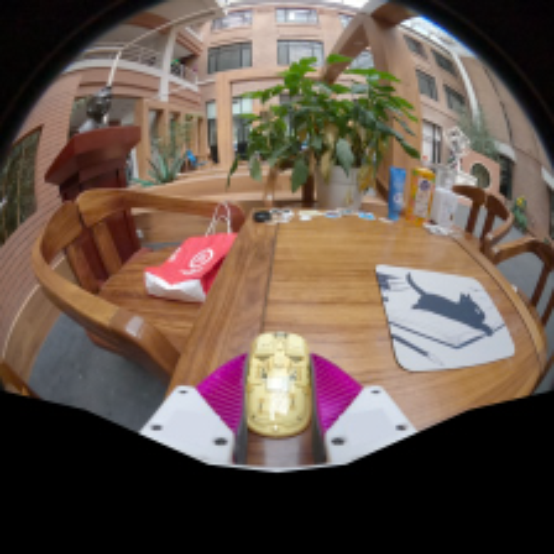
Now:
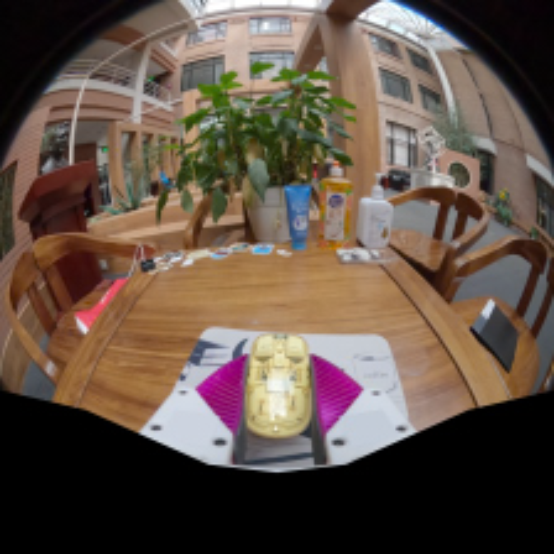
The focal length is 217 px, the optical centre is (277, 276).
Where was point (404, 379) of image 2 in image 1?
[493, 303]
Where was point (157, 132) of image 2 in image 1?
[184, 111]
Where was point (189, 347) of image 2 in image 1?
[370, 278]
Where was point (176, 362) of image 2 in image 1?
[368, 289]
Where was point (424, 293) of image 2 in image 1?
[484, 261]
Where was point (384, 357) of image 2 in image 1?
[481, 290]
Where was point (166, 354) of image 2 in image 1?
[354, 284]
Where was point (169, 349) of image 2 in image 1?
[353, 281]
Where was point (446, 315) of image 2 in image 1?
[499, 276]
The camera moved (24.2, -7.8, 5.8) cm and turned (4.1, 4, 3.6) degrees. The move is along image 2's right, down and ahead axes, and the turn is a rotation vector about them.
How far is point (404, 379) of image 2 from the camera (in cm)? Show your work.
Match in image 1: (493, 303)
Lens distortion: too large to triangulate
Estimated depth ≈ 20.2 cm
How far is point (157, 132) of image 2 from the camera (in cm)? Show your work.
Match in image 1: (184, 111)
Lens distortion: too large to triangulate
Estimated depth ≈ 503.3 cm
